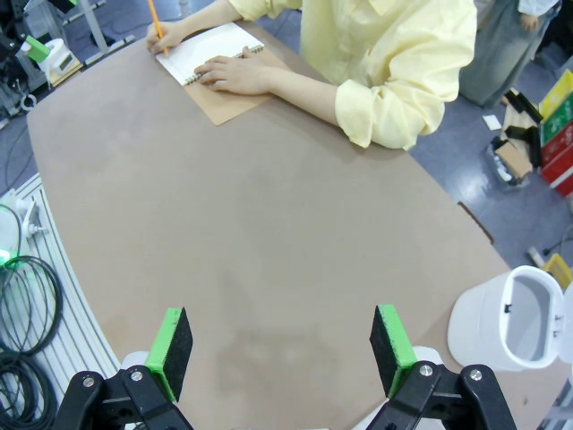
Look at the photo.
- Tell me the distance from the viewpoint to the page at pixel (204, 49).
A: 134.2 centimeters B: 64.4 centimeters C: 279.6 centimeters
- B
- How far does the bin at pixel (515, 327) lie from the point of view of this shot?
A: 40.4 centimeters B: 27.3 centimeters C: 18.4 centimeters D: 12.5 centimeters
- A
- i need the depth for the spot at (388, 59)
A: 9.3 centimeters B: 16.5 centimeters C: 29.3 centimeters D: 52.1 centimeters
- D
- Any idea how far the bin at pixel (515, 327) is from the spot at (103, 289)?
A: 92.9 centimeters B: 44.9 centimeters C: 64.6 centimeters
- C
